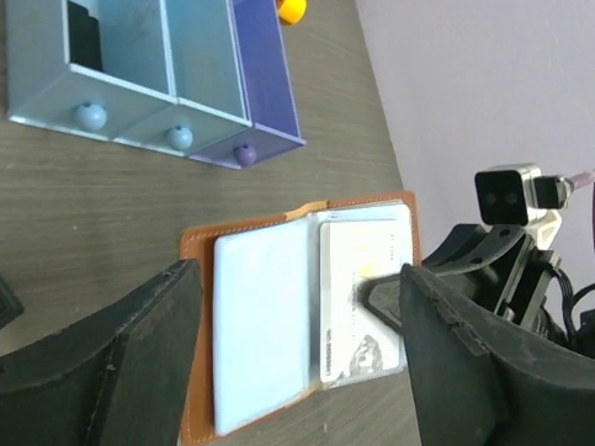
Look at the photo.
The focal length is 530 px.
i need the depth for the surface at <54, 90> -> Roughly 30.3 centimetres.
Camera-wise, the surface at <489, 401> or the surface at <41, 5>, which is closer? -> The surface at <489, 401>.
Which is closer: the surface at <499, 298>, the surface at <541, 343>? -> The surface at <541, 343>.
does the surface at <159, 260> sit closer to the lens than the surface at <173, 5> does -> Yes.
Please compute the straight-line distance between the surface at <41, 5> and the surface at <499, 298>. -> Roughly 32.1 centimetres.
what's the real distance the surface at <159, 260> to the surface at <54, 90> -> Roughly 14.7 centimetres.
